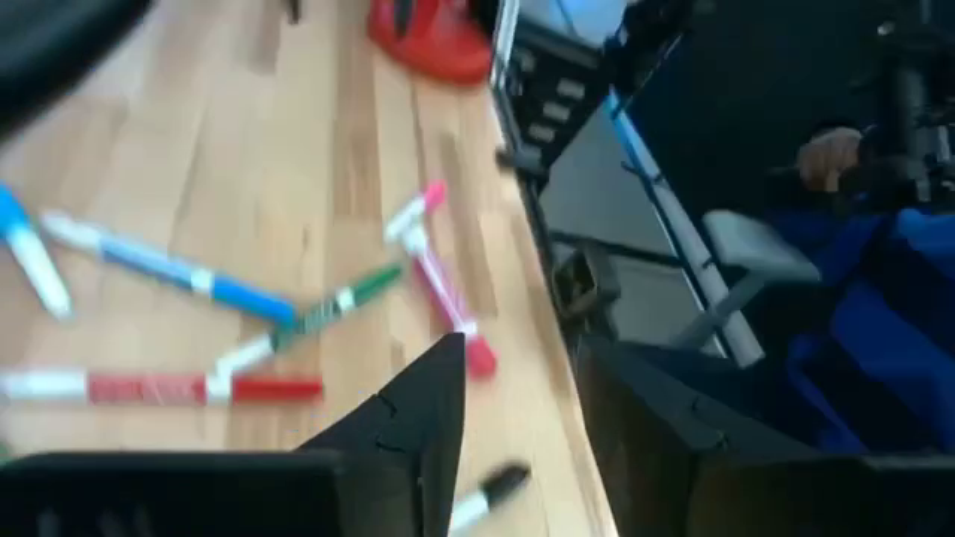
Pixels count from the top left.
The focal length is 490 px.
forward reach from fingertips to the green marker seen at (355, 296) ... 0.192 m
the blue marker seen at (87, 237) separation from fingertips ... 0.272 m
lateral gap from the jaws to the green marker seen at (355, 296) ... 0.091 m left
